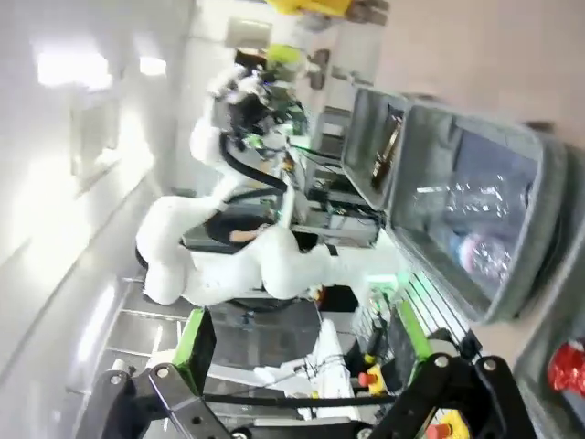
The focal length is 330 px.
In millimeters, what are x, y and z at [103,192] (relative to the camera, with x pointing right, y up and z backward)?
(-1895, 339, -2929)

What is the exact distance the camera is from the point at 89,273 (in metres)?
2.688

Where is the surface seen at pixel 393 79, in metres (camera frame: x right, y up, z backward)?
(0.258, 0.378, -0.765)

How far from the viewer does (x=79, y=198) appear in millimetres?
2420

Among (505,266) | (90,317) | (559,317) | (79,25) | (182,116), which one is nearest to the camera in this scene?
(559,317)

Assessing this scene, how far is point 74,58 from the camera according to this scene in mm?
1954

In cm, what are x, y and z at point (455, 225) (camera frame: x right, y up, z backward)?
(26.6, 0.2, -49.7)

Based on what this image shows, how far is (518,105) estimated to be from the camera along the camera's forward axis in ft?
1.191

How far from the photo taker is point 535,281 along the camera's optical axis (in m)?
0.320

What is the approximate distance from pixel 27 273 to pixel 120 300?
171.4 cm

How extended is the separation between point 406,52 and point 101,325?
3436mm

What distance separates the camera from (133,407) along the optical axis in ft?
0.306

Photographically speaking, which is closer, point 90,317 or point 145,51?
point 90,317

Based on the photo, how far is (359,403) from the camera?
63.2 centimetres

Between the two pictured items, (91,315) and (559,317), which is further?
(91,315)

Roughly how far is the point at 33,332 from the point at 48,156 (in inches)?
49.82

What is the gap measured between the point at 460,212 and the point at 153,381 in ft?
1.665

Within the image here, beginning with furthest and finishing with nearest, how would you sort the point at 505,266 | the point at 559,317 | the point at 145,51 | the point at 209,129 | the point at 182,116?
the point at 182,116 > the point at 145,51 > the point at 209,129 > the point at 505,266 > the point at 559,317

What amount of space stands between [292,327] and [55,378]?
2.498m

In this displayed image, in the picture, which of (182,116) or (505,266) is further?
(182,116)

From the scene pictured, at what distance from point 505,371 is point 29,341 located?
260.5 centimetres

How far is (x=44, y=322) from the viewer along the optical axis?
6.254ft

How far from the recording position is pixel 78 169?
236.4cm
